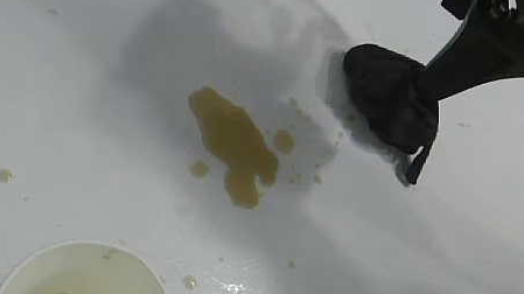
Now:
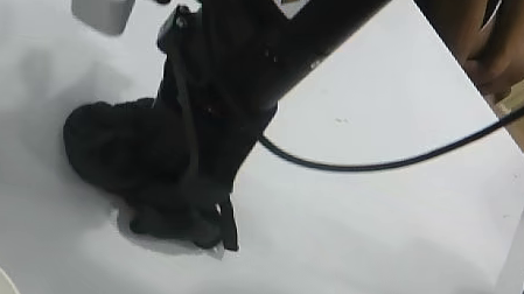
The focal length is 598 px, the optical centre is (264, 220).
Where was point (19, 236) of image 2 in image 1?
[156, 237]
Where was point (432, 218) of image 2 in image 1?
out of view
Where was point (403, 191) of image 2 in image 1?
out of view
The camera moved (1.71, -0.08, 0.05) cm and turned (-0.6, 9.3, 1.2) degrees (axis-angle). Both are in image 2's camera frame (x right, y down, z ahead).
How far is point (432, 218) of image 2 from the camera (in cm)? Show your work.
In image 1: out of view, so can't triangulate
Depth by eye ≈ 58.9 cm
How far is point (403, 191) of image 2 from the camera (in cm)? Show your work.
In image 1: out of view, so can't triangulate
Depth by eye ≈ 57.1 cm
